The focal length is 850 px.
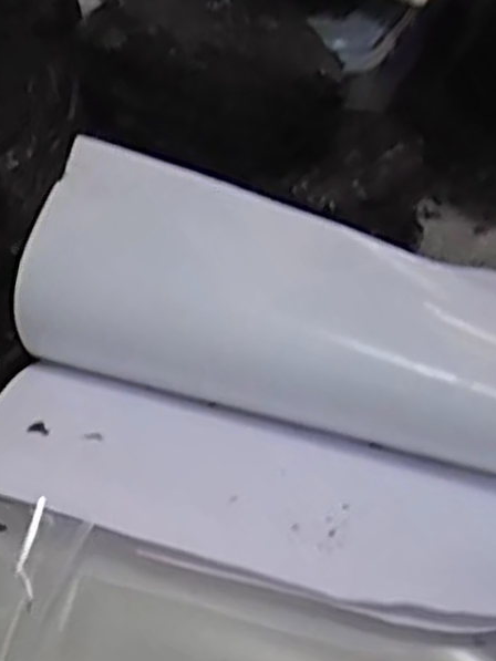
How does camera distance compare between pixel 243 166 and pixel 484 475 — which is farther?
pixel 243 166

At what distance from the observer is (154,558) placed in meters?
0.55

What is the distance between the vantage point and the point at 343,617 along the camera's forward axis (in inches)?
20.64

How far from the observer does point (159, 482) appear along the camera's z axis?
60.3 cm

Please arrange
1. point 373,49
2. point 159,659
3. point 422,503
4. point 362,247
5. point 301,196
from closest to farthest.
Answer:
point 159,659 < point 422,503 < point 362,247 < point 301,196 < point 373,49

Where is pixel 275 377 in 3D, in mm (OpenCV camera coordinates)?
(21, 37, 653)

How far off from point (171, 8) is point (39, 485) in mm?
406

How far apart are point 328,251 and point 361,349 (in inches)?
2.98

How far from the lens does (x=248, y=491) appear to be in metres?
0.60

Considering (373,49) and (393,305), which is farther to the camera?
(373,49)

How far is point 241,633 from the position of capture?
0.53 m

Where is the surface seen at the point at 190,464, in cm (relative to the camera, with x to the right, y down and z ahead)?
(-4.2, 9.8, 61.2)

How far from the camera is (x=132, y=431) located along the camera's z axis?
63.0cm

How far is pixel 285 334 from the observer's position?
0.64 m

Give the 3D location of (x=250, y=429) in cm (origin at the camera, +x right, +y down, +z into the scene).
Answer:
(0.2, 7.6, 64.8)

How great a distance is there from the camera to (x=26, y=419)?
0.64 metres

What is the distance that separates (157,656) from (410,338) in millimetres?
293

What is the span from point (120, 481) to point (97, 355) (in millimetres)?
119

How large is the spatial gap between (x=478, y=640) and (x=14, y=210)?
44.6cm

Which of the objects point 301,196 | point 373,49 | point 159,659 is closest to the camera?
point 159,659

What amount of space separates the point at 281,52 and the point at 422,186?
19.2 cm

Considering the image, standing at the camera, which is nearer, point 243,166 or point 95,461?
point 95,461

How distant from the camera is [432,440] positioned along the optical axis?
626 mm
